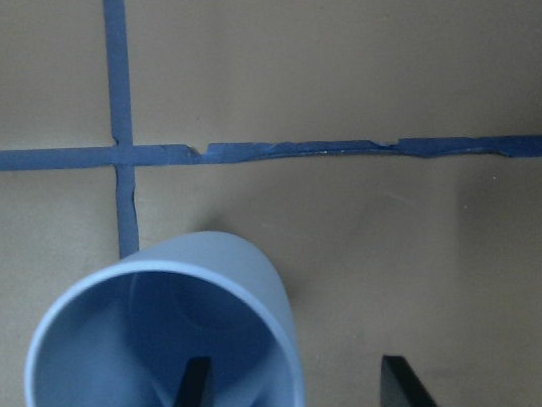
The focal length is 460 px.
Seen from the camera, the cup at (218, 273) lies at a depth of 129mm.
The spot at pixel (509, 21) has a depth from the camera of 203mm.
In camera coordinates, the spot at pixel (280, 126) has a depth of 215mm.
The z-distance from the camera to the spot at pixel (234, 347) is 217mm.
In camera coordinates, the spot at pixel (433, 74) has a depth of 208mm.
The depth at the spot at pixel (437, 61) is 207mm.
From the lens, the spot at pixel (534, 59) is about 205mm away.
A string stretched from the spot at pixel (534, 59) to the spot at pixel (509, 21) would measure 20mm.
